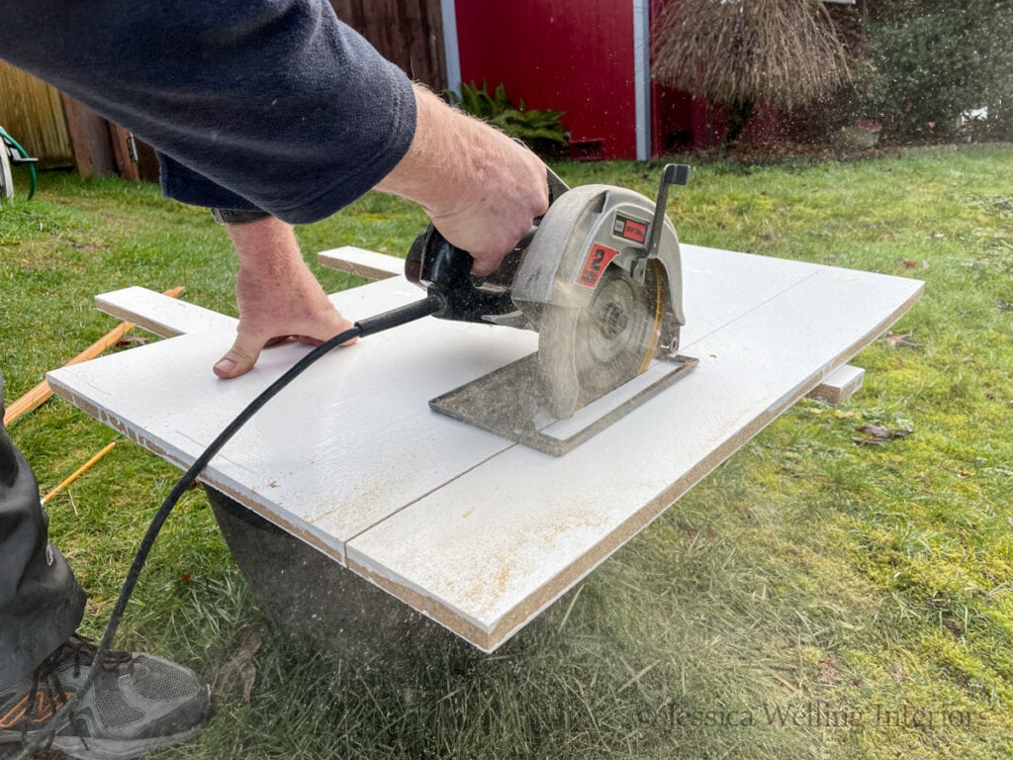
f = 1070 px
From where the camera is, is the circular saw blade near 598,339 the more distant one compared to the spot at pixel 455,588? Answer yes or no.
yes

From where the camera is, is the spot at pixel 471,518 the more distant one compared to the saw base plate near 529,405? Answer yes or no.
no

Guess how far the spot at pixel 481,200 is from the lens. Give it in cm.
85.9 cm

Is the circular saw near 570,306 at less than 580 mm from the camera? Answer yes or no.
no

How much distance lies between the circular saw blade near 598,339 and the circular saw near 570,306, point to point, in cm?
9.0 cm

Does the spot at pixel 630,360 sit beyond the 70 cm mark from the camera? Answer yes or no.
yes

